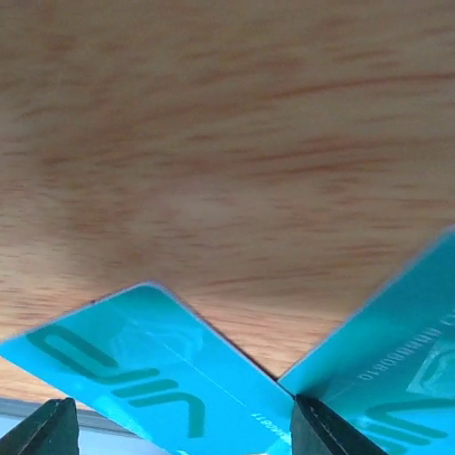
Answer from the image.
Distance of the thin teal plastic card near 133,354 from the lens? -> 3.6 in.
How far do I need to slide sideways to line up with the thin teal plastic card near 133,354? -> Left by 0.4 in.
Is moving up or moving down in the wrist cam view what aims the gripper at the thin teal plastic card near 133,354? -> Up.
